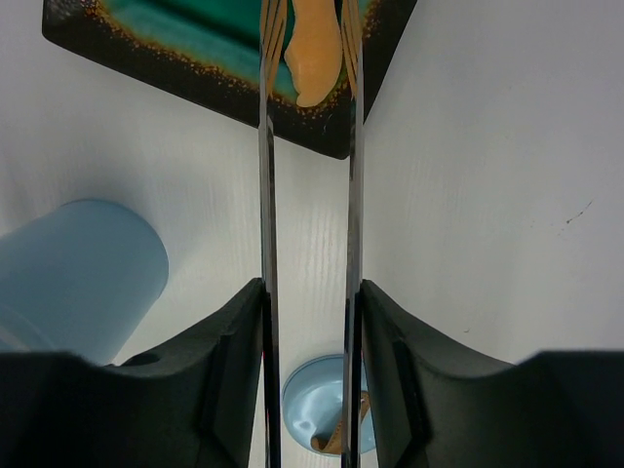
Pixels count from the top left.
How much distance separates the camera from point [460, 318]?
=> In this image, the depth of point [460, 318] is roughly 33.1 cm.
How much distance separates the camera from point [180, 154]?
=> In this image, the depth of point [180, 154] is roughly 27.9 cm.
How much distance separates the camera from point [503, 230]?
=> In this image, the depth of point [503, 230] is roughly 29.9 cm.
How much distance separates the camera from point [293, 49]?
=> In this image, the depth of point [293, 49] is roughly 23.3 cm.
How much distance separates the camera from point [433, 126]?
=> In this image, the depth of point [433, 126] is roughly 27.0 cm.
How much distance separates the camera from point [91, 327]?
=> In this image, the depth of point [91, 327] is roughly 21.2 cm.
